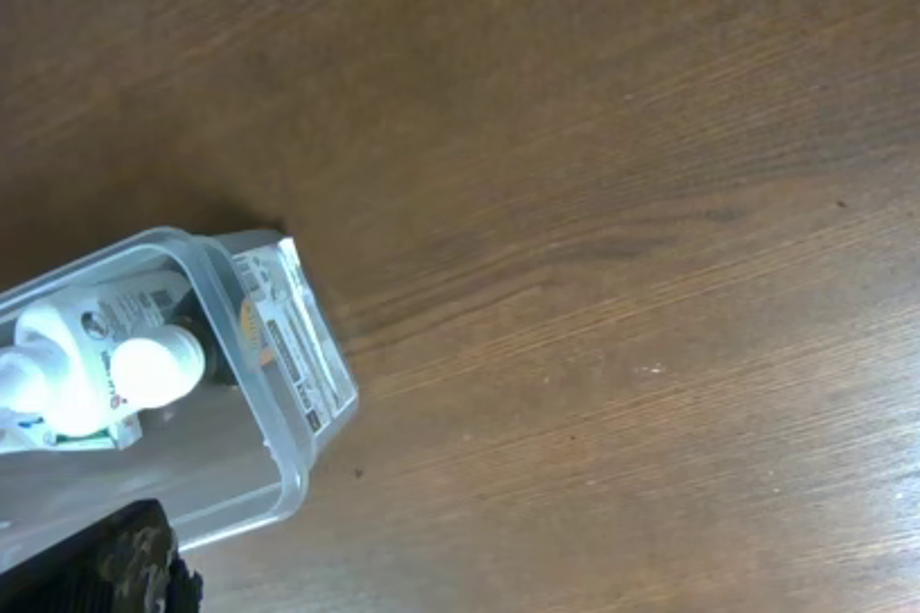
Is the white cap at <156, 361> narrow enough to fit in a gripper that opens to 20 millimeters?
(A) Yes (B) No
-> B
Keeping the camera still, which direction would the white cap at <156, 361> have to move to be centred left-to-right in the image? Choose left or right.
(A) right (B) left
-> A
